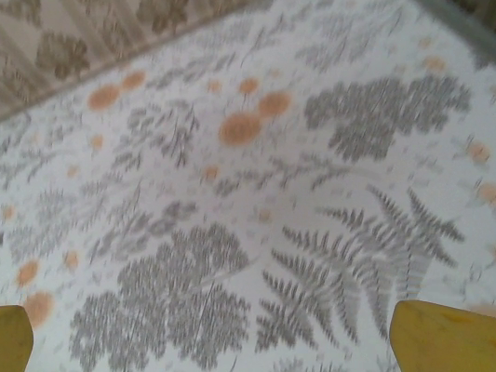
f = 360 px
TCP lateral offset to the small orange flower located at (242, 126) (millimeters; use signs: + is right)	35
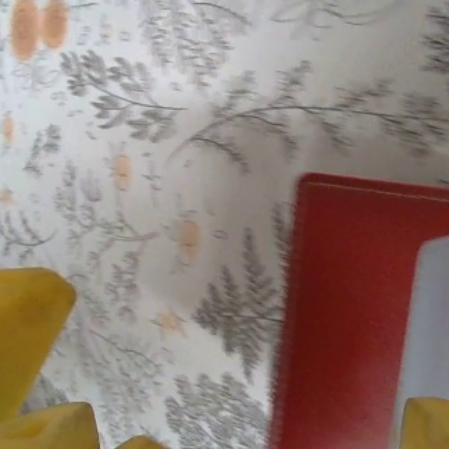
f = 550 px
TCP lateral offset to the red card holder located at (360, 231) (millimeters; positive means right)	34
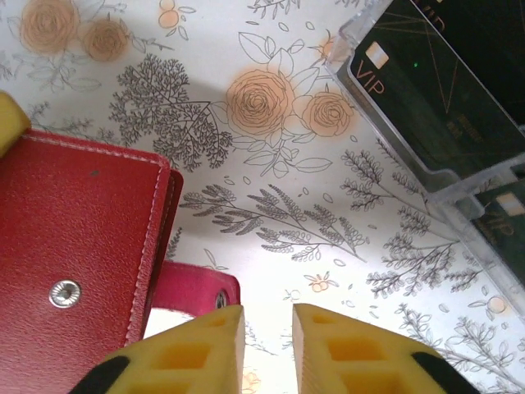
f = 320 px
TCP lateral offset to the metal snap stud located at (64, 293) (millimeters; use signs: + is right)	-64
